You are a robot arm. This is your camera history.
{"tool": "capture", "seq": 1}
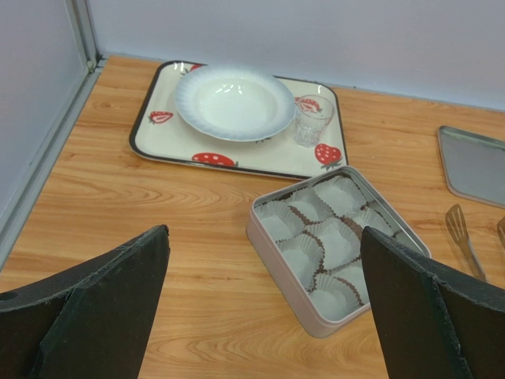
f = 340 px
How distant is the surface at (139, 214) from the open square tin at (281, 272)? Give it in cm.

The estimated distance from the surface at (139, 214) to the open square tin at (281, 272) is 20.9 centimetres.

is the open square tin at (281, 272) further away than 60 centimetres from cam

No

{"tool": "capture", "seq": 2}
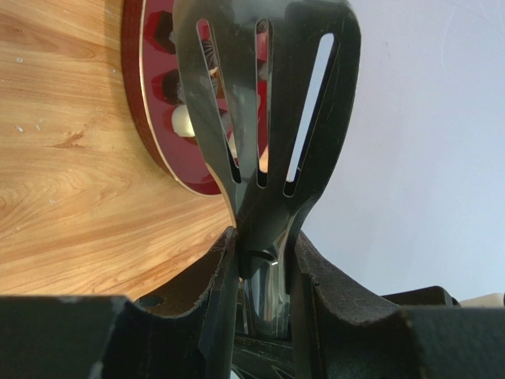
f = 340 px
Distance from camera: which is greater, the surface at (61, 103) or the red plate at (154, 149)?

Between the surface at (61, 103) and the red plate at (154, 149), the greater distance from the camera belongs to the red plate at (154, 149).

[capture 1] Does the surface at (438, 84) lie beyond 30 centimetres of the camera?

Yes

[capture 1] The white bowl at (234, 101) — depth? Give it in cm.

The z-distance from the camera to the white bowl at (234, 101) is 62.6 centimetres.

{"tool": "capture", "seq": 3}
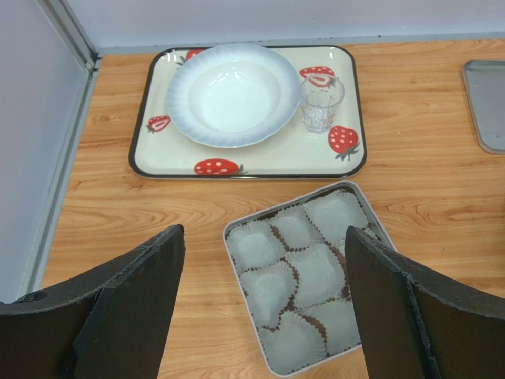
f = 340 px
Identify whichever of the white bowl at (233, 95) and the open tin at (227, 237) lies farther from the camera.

Looking at the white bowl at (233, 95) and the open tin at (227, 237), the one further back is the white bowl.

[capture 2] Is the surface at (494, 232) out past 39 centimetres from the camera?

Yes

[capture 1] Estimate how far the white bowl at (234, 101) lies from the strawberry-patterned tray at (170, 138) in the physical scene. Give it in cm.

As the crow flies, the strawberry-patterned tray at (170, 138) to the white bowl at (234, 101) is 14.2 centimetres.

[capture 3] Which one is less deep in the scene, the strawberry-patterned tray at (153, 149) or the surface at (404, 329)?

Comparing the strawberry-patterned tray at (153, 149) with the surface at (404, 329), the nearer to the camera is the surface at (404, 329).

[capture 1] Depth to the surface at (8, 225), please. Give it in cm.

From where the picture was taken, the surface at (8, 225) is about 47.7 centimetres away.

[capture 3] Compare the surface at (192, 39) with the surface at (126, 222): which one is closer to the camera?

Of the surface at (192, 39) and the surface at (126, 222), the shallower in depth is the surface at (126, 222).

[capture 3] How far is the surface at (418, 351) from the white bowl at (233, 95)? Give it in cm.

Going straight from the surface at (418, 351) to the white bowl at (233, 95) covers 52.6 centimetres.

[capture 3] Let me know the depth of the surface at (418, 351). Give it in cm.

The camera is separated from the surface at (418, 351) by 7.5 centimetres.

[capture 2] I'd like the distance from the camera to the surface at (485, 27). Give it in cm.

From the lens, the surface at (485, 27) is about 59.6 centimetres away.

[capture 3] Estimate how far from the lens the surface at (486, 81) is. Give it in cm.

Judging by eye, the surface at (486, 81) is 55.7 centimetres from the camera.

